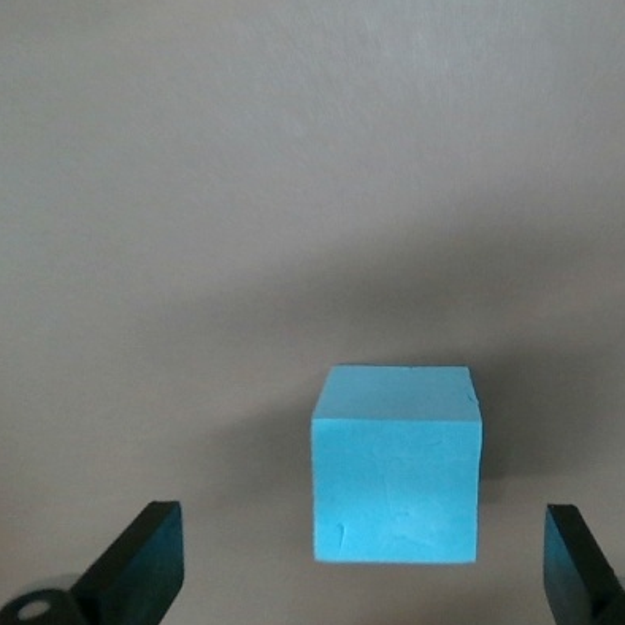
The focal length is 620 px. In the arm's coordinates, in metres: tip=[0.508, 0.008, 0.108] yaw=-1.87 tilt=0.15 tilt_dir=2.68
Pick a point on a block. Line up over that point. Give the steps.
Block: at (394, 429)
Spot straight below the gripper: (377, 434)
Error right in the image ~ 0.005 m
Error up in the image ~ 0.003 m
Image right, in the arm's axes = (cos(yaw), sin(yaw)) = (cos(-1.87), sin(-1.87)) = (-0.295, -0.956)
Image up, in the arm's axes = (-sin(yaw), cos(yaw)) = (0.956, -0.295)
Move = error right * image right + error up * image up = 0.005 * (-0.295, -0.956) + 0.003 * (0.956, -0.295) = (0.001, -0.006) m
Goal = tip + move = (0.508, 0.008) + (0.001, -0.006) = (0.509, 0.002) m
Distance to move = sqrt(0.001**2 + (-0.006)**2) = 0.006 m
Lined up before moving (within 0.02 m)? 0.006 < 0.02, so yes
